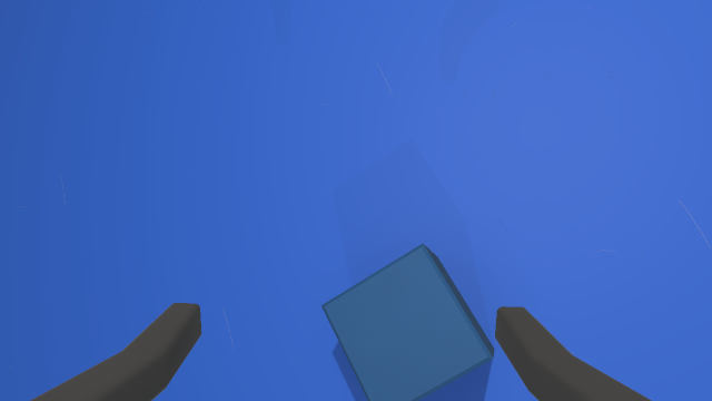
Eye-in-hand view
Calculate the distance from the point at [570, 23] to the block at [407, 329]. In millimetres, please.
188 millimeters
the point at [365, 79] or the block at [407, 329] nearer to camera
The block at [407, 329]
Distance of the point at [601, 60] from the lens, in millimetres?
238 millimeters
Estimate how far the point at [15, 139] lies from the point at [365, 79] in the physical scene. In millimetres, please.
287 millimeters
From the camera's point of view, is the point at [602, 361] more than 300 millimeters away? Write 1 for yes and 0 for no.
0
